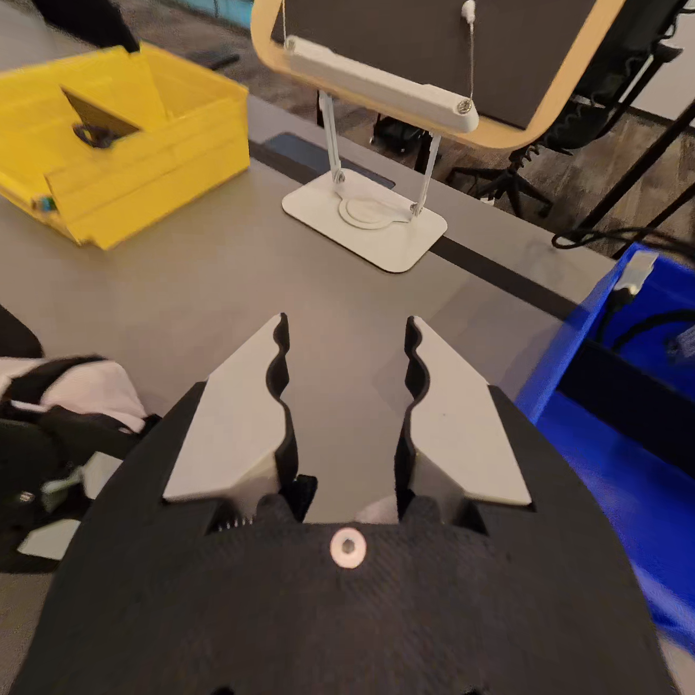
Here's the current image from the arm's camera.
Operator: Camera distance of the spot at pixel (256, 144)?
Options: 15.3 cm | 53.5 cm | 8.1 cm | 28.6 cm
Robot: 53.5 cm
Operator: So how far away from us is the spot at pixel (313, 374) in this picture?
Options: 30.5 cm | 15.2 cm | 21.5 cm
Robot: 30.5 cm
Operator: What's the depth to the spot at pixel (565, 148)?
Options: 175.3 cm | 124.4 cm
Robot: 124.4 cm
